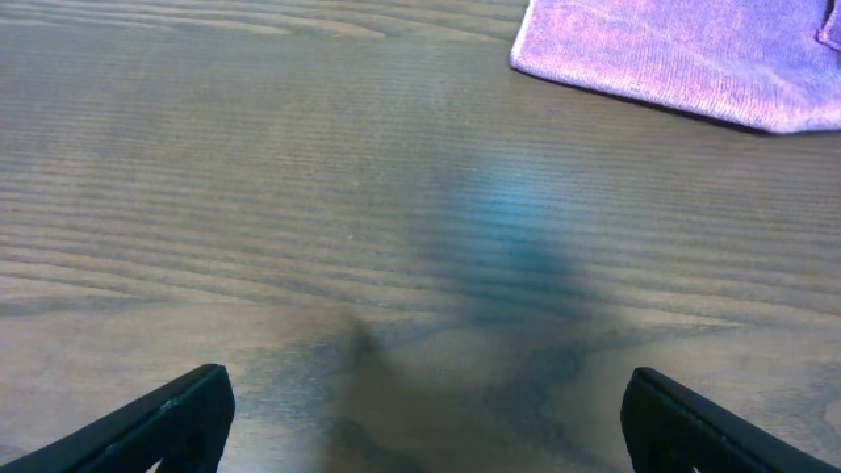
Distance of the cloth located at column 726, row 59 from the gripper fingertips?
1) 0.275 m 2) 0.439 m
=> 1
